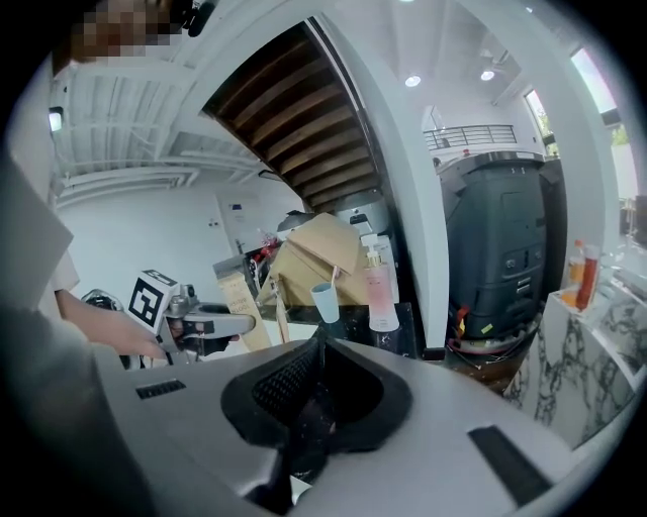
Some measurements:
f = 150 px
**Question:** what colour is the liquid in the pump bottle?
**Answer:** light pink

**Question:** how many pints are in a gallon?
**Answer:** 8 pints

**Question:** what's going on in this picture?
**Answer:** a fisheye view from a gripper shows a cluttered dark counter with a cup, a pump bottle and some brown paper or cardboard, with a person's arm by another device on the left and a big dark container off to the right.

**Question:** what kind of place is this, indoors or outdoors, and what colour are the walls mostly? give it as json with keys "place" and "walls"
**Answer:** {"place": "indoors", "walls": "white"}

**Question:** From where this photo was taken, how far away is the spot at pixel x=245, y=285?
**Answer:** 21.6 centimetres.

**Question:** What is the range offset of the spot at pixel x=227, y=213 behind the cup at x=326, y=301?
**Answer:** 206.3 centimetres.

